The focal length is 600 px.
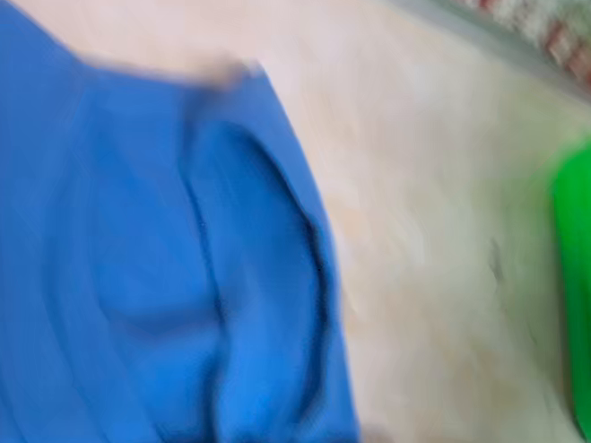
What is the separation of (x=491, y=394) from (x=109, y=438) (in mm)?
246

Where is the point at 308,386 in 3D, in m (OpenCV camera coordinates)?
(0.005, 0.067, 0.270)

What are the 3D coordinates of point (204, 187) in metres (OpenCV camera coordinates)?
(-0.042, -0.014, 0.279)

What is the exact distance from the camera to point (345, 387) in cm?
29.3

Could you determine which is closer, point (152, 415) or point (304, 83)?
point (152, 415)

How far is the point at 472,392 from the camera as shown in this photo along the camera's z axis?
36.6 cm

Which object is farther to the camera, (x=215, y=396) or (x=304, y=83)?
(x=304, y=83)

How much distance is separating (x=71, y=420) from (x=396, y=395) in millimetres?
184

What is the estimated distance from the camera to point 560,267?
467 mm

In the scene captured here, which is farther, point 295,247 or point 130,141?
point 295,247

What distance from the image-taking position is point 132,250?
0.244m

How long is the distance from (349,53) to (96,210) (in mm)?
202

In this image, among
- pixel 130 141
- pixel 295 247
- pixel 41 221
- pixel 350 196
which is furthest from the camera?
pixel 350 196

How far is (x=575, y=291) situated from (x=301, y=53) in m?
0.222

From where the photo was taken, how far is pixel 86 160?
0.782 feet

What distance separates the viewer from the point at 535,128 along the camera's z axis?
0.506 meters

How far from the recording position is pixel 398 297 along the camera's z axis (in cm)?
35.0

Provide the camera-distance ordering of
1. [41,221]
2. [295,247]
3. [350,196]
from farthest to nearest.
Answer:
[350,196], [295,247], [41,221]

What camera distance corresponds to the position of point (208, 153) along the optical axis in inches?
11.13

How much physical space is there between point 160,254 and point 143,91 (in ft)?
0.227

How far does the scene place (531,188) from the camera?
1.562 ft

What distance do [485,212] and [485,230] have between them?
0.44 inches

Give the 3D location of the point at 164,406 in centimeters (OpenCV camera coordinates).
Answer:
(-4.9, 6.6, 22.4)
